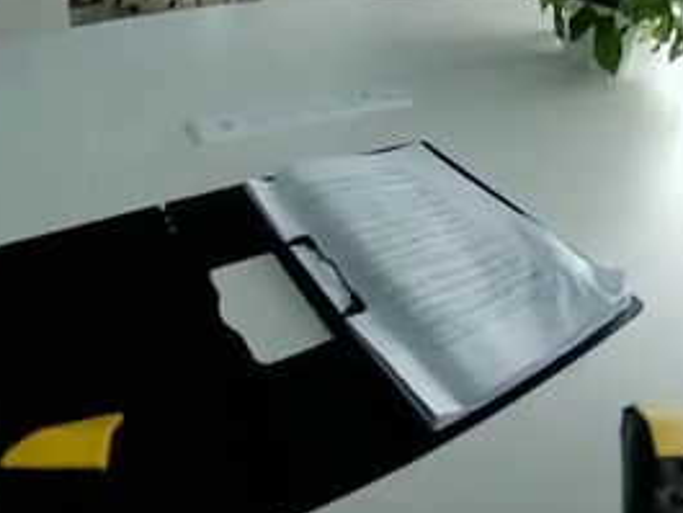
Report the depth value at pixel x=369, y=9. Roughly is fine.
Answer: 112 centimetres
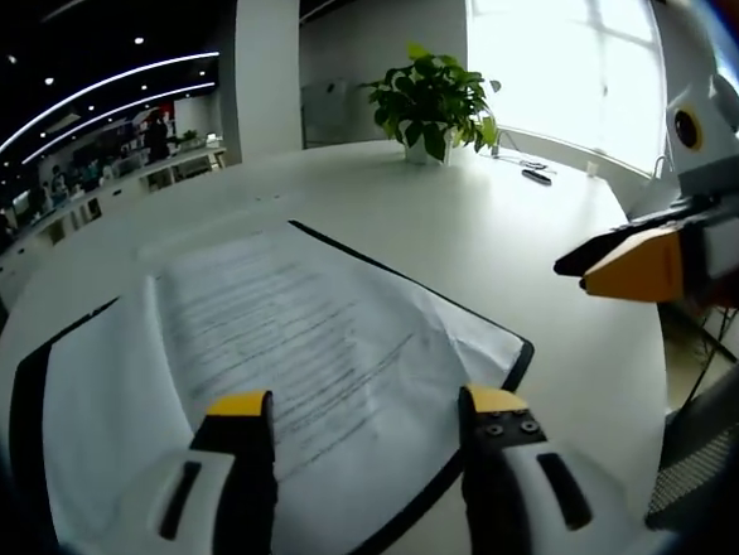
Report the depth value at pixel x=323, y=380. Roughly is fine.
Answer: 14 centimetres
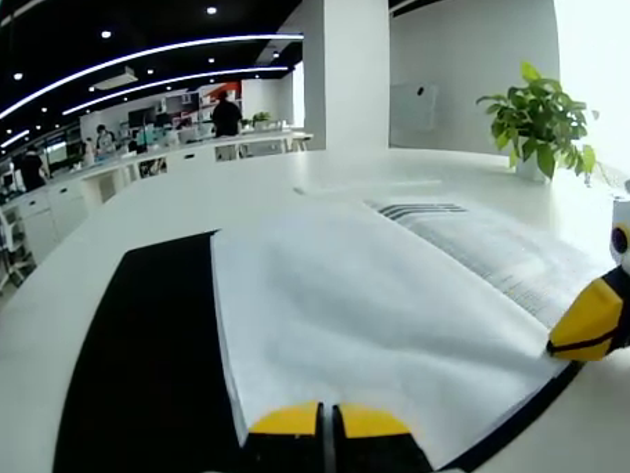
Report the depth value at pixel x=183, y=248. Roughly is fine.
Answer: 29 centimetres
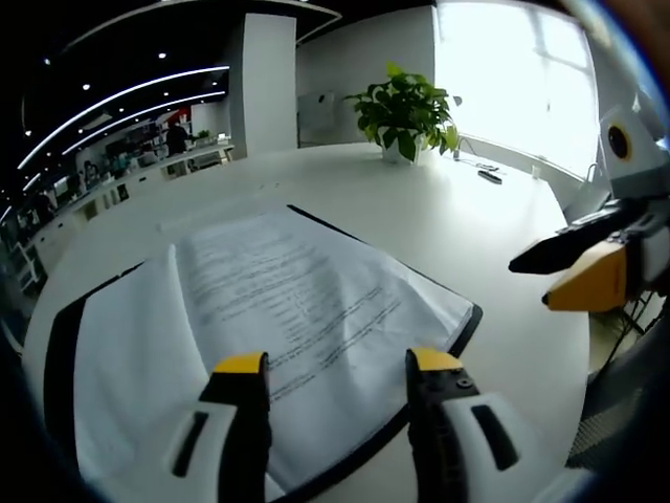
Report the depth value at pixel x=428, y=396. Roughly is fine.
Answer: 7 centimetres
